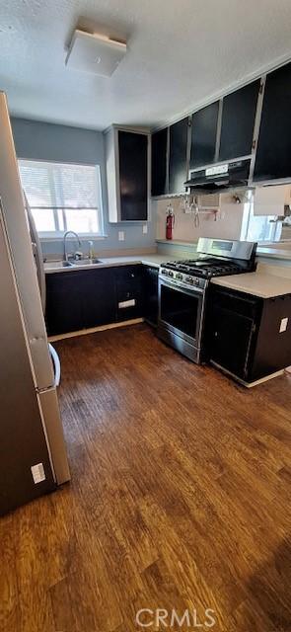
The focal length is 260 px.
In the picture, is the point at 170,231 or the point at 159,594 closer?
the point at 159,594

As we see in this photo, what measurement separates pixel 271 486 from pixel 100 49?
274cm

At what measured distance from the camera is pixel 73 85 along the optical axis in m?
2.13

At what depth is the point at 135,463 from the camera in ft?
5.14

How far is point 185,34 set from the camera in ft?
5.16

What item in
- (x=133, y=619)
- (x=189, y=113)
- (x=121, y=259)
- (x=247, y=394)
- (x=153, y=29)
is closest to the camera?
(x=133, y=619)

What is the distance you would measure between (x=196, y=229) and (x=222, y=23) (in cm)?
246

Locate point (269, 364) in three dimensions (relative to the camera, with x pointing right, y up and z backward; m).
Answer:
(1.08, -0.42, -2.29)

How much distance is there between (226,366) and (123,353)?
1.08m

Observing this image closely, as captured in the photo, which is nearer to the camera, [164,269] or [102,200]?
[164,269]

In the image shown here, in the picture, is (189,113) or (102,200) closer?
(189,113)

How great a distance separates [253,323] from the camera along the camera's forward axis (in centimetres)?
203

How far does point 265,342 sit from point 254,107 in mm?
1846

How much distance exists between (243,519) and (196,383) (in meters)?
1.13

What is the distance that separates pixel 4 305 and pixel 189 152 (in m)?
2.61

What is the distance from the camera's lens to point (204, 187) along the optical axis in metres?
2.76

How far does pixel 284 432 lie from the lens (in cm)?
180

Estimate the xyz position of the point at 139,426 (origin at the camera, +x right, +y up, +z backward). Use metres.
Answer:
(-0.04, -0.77, -1.85)

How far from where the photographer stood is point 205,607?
98 centimetres

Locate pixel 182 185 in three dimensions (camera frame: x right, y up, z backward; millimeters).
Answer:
(417, 1453, -2930)

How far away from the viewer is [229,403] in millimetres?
2084

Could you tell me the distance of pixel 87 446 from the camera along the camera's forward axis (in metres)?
1.68

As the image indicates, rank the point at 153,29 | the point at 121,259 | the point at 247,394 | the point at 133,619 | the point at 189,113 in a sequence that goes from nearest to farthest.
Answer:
the point at 133,619 → the point at 153,29 → the point at 247,394 → the point at 189,113 → the point at 121,259
